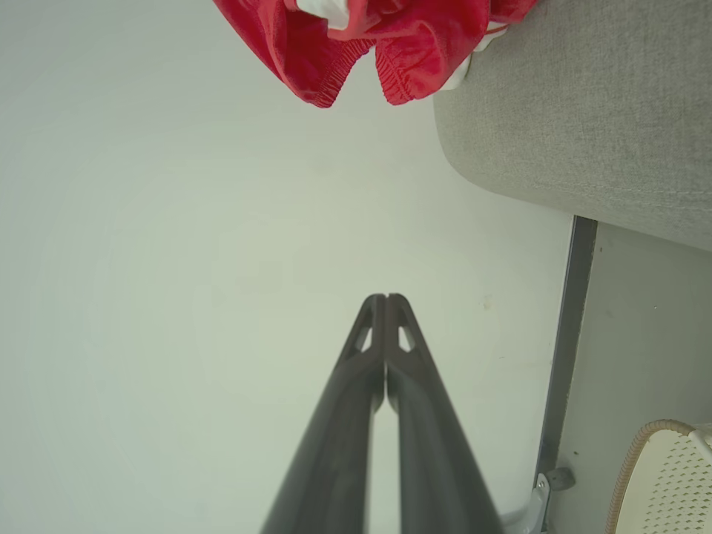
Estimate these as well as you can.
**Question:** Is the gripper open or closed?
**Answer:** The gripper is closed, with its two fingertips together.

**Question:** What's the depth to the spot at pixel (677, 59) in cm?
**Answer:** approx. 12.1 centimetres

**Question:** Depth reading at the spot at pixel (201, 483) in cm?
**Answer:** approx. 78.0 centimetres

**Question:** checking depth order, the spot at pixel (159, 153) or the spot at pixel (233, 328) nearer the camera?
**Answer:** the spot at pixel (159, 153)

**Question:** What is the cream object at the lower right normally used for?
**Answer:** Holding or storing things

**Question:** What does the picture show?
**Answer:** A wrist camera view of a dark gripper over a plain pale surface, with red and white clothing on a grey fabric-covered object at the top and part of a cream basket at the lower right.

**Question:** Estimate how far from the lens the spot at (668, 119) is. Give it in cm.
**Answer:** approx. 13.3 centimetres

